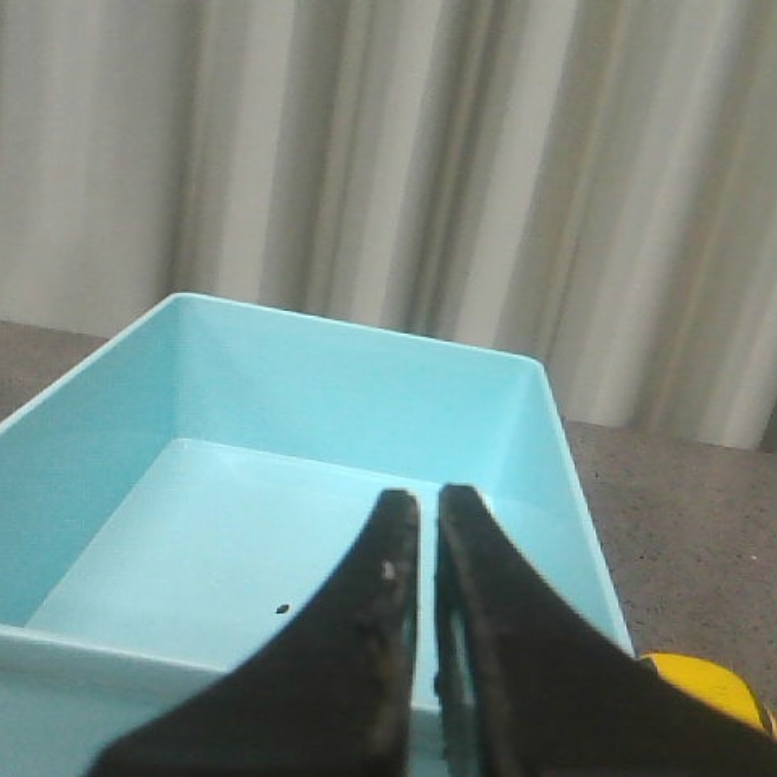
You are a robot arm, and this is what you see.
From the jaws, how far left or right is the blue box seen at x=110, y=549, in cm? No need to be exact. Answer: left by 16
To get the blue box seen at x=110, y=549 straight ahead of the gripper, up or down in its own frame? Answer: down
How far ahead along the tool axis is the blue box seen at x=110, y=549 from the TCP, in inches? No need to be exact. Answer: 10
